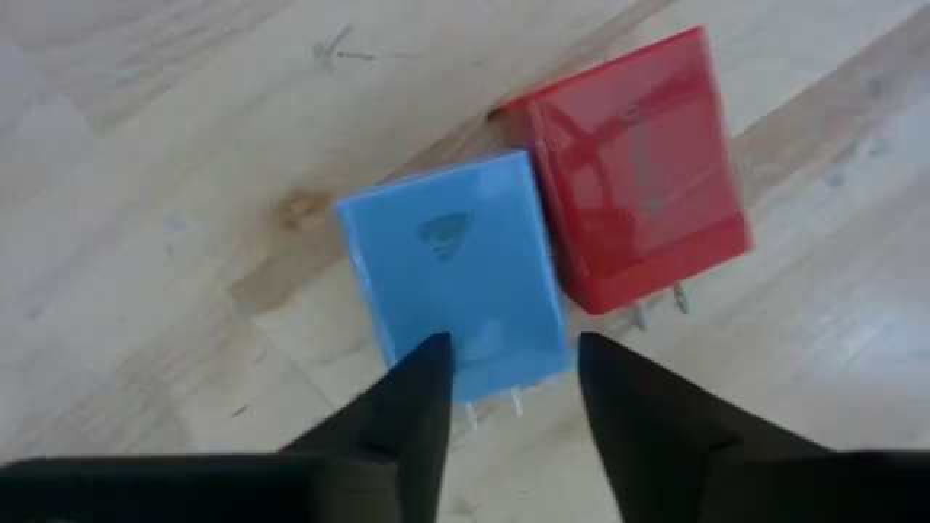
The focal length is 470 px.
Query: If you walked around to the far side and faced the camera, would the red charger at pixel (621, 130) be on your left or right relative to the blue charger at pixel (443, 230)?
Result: Left
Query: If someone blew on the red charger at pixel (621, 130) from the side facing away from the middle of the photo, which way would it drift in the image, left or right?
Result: Left
